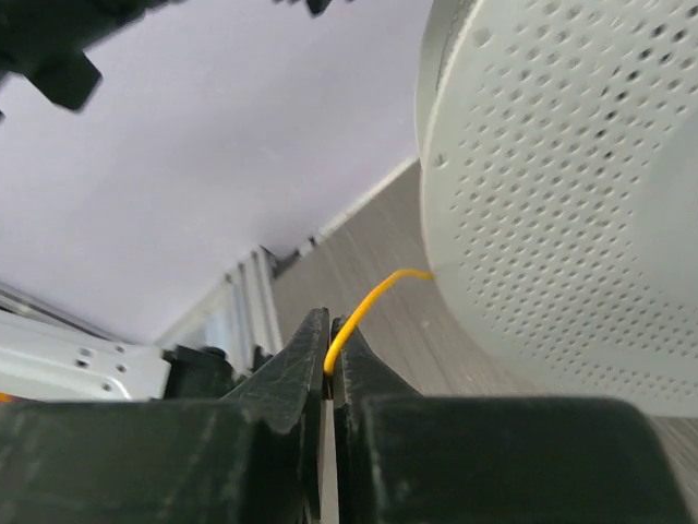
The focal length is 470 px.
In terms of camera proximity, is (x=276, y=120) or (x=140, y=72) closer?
(x=140, y=72)

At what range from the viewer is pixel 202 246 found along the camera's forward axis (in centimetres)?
70.5

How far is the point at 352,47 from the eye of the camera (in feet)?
1.919

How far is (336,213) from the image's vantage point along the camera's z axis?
0.717m

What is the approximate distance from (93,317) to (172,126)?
350 mm

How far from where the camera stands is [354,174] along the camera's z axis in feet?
2.281

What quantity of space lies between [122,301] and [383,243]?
441 millimetres

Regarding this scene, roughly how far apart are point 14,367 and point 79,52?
277 mm

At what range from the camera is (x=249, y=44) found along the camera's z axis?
55.3 cm

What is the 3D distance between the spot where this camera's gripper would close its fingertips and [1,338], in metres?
0.322

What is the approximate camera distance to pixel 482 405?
0.116 feet

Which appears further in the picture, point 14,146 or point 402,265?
point 14,146

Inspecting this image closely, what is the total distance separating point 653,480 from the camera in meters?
0.032

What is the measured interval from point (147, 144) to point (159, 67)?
9.9cm

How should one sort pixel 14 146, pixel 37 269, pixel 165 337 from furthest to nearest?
pixel 165 337, pixel 37 269, pixel 14 146

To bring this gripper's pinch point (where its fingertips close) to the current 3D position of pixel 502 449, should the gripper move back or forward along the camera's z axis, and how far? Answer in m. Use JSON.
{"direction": "back", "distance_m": 0.116}

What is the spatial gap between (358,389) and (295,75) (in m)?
0.567

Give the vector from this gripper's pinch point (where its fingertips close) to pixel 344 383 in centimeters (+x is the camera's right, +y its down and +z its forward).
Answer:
(0.5, 0.3, -5.9)

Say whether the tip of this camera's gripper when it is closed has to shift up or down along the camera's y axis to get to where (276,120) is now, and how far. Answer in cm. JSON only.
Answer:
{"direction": "up", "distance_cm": 20.5}

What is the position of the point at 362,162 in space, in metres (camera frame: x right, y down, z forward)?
(0.020, -0.144, 0.687)

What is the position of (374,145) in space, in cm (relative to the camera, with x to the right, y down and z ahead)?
(3.6, -16.5, 67.5)

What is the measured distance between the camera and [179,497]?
0.100ft

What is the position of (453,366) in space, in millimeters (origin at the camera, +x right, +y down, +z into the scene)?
(91, 91, 413)

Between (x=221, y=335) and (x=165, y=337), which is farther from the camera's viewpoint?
(x=165, y=337)

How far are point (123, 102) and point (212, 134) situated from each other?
0.108 m

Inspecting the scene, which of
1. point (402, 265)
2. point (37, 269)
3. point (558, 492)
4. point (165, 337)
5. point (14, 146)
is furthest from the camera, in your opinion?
point (165, 337)

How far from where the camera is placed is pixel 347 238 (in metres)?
0.608
